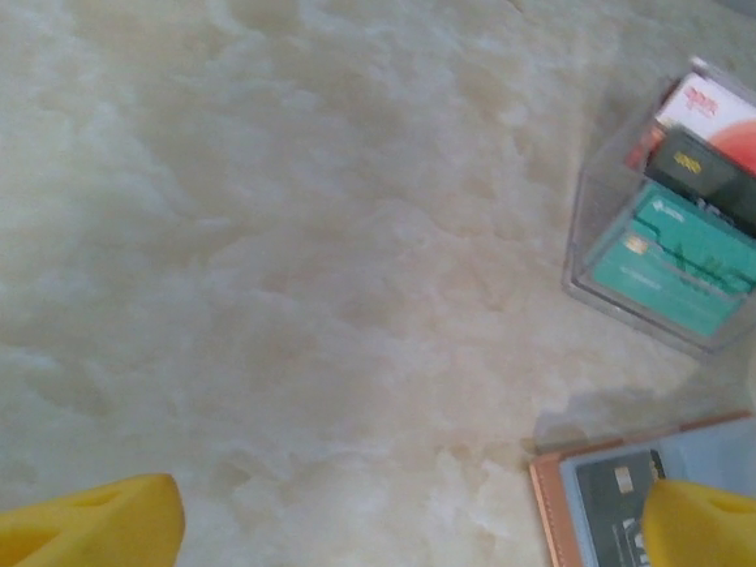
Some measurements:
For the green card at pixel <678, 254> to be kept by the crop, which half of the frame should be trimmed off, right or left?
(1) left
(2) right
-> 1
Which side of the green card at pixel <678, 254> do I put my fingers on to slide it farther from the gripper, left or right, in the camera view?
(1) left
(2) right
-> 1
